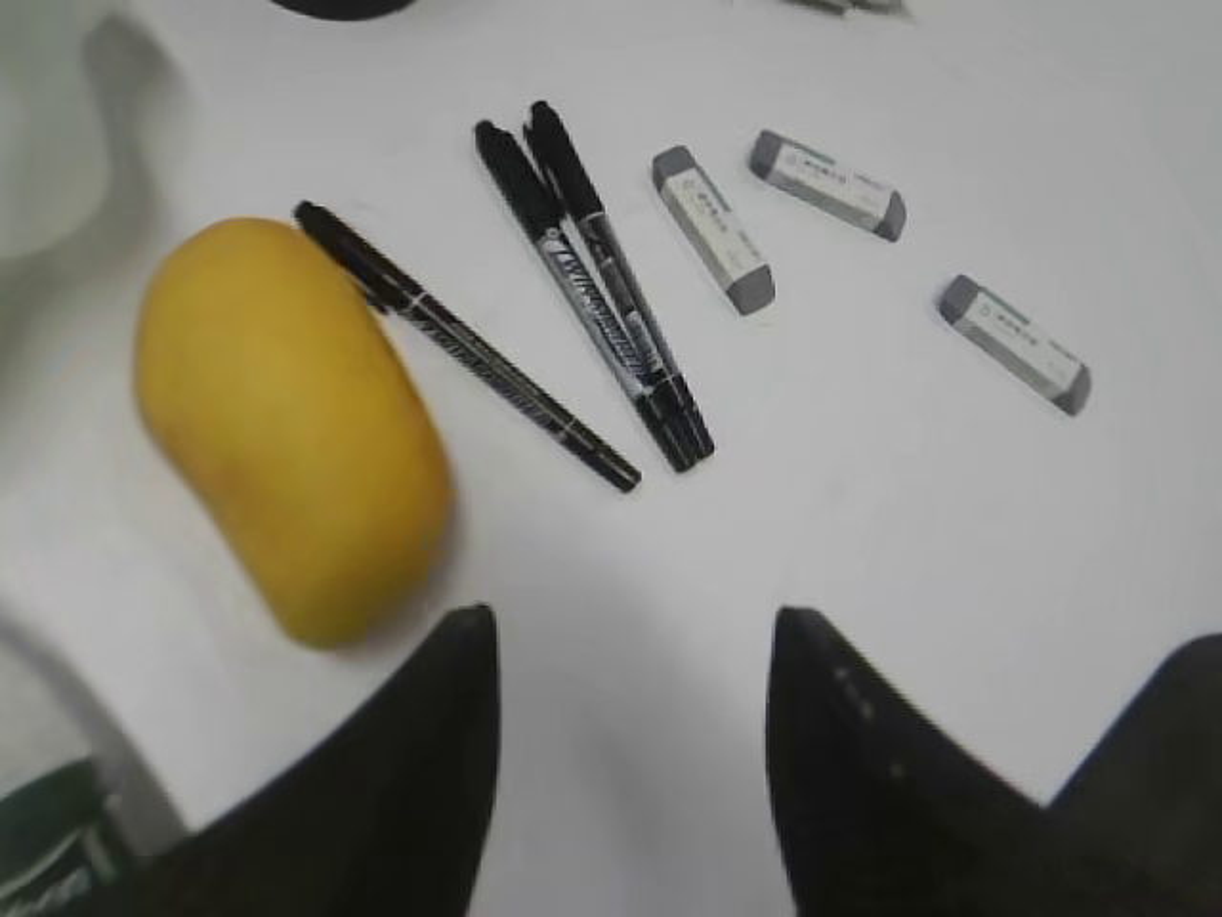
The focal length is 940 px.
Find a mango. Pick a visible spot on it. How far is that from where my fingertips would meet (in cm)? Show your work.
Where the fingertips would meet: at (632, 701), depth ≈ 12.0 cm
Mango: at (289, 449), depth ≈ 22.6 cm
Ahead = object depth - fingertip depth = 22.6 - 12.0 = 10.6 cm
Right of the fingertips ≈ -8.0 cm
Down from the fingertips ≈ -2.9 cm
Straight-line distance = √(ahead² + right² + down²) = √(10.6² + (-8.0)² + (-2.9)²) = 13.6 cm
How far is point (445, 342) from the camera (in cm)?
29.8
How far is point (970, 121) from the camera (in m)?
0.383
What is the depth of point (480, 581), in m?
0.277
